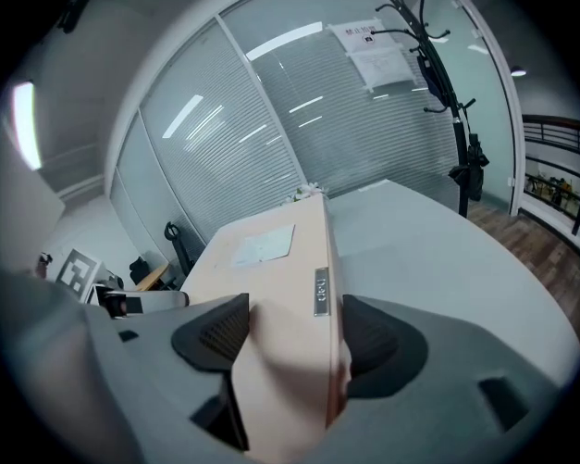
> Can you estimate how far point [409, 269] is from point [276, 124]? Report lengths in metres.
It comes to 0.828 metres.
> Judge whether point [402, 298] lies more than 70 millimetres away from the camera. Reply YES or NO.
YES
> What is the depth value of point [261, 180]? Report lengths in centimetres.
I'd estimate 81.9 centimetres.
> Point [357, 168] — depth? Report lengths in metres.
Point [357, 168] sits about 0.672 metres away.
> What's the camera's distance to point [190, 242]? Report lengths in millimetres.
Maybe 1235 millimetres.
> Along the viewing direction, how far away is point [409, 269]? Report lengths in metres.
Its depth is about 0.211 metres.
